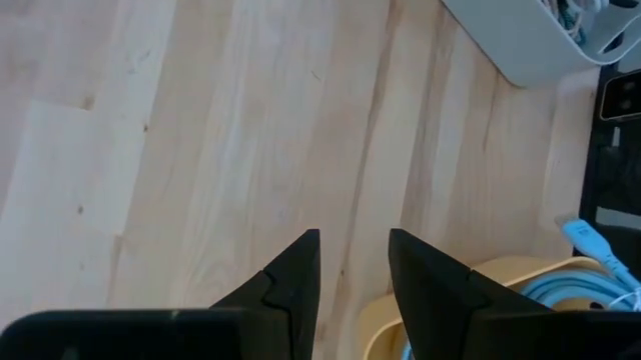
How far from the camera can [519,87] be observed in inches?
12.61

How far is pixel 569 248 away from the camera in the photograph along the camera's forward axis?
32.2cm

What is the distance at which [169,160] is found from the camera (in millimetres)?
275

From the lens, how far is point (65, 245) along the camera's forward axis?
26.1 cm

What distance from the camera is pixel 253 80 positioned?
0.286 meters

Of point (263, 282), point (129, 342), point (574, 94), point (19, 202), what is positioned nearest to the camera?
point (129, 342)

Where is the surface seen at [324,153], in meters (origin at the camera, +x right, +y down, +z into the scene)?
(0.001, -0.027, 0.292)

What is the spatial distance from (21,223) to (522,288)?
1.358 ft

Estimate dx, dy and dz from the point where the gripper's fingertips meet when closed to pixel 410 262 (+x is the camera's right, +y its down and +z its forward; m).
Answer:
(0.013, 0.002, -0.024)

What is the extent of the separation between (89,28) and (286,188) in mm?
214

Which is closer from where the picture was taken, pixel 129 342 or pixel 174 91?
pixel 129 342

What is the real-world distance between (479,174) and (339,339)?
203mm

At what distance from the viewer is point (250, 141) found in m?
0.284

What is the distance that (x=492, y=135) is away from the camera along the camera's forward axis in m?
0.315

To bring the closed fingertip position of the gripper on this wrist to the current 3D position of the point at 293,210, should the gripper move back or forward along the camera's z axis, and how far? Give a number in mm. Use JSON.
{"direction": "forward", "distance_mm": 177}

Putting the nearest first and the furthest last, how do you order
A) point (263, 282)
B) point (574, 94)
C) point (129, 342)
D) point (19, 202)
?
1. point (129, 342)
2. point (263, 282)
3. point (19, 202)
4. point (574, 94)

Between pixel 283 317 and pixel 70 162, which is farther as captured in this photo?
pixel 70 162

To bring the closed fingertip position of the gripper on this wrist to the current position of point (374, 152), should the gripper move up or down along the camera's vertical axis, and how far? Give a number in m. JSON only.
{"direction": "up", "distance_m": 0.047}

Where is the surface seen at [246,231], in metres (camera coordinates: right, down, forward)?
(-0.066, 0.042, 0.281)

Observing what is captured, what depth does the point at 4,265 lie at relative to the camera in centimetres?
25.5

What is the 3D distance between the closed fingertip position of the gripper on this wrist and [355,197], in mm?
186

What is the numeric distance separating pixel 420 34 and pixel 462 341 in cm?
30.9

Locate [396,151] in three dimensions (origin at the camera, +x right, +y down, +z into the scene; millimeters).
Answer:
(68, -30, 301)

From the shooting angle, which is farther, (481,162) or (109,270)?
(481,162)

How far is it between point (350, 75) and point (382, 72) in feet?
0.101

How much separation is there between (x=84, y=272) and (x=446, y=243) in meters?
0.314

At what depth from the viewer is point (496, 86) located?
0.317 metres
